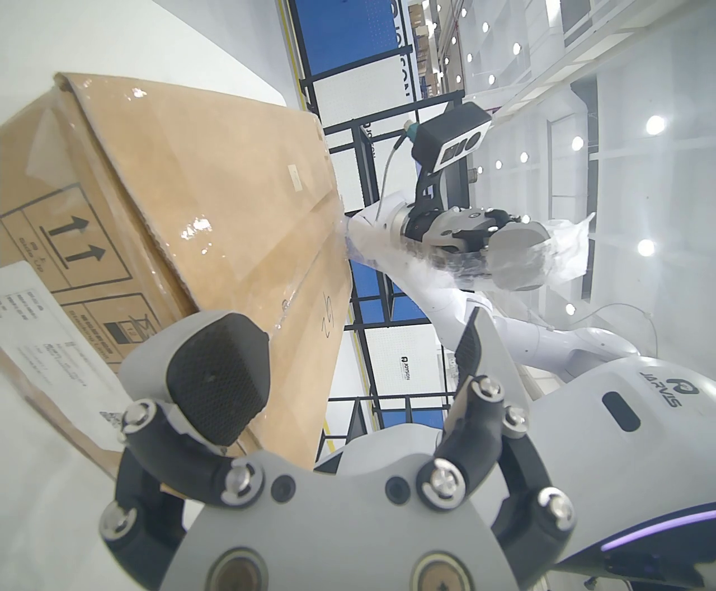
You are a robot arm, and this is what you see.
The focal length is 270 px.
<question>Looking at this photo, what's the depth of the point at (x=464, y=81)?</question>
<answer>~4.20 meters</answer>
<question>Who's closer to the camera, the point at (x=327, y=116) or the point at (x=70, y=498)?</question>
<answer>the point at (x=70, y=498)</answer>
<question>How much distance separates the camera from the point at (x=238, y=426)?</question>
<answer>~0.08 meters</answer>
<question>Need depth of the point at (x=349, y=32) from the camera.</question>
<answer>~2.39 meters</answer>
<question>What distance is there between the point at (x=464, y=81) and the point at (x=349, y=32)?</question>
<answer>~2.85 meters</answer>
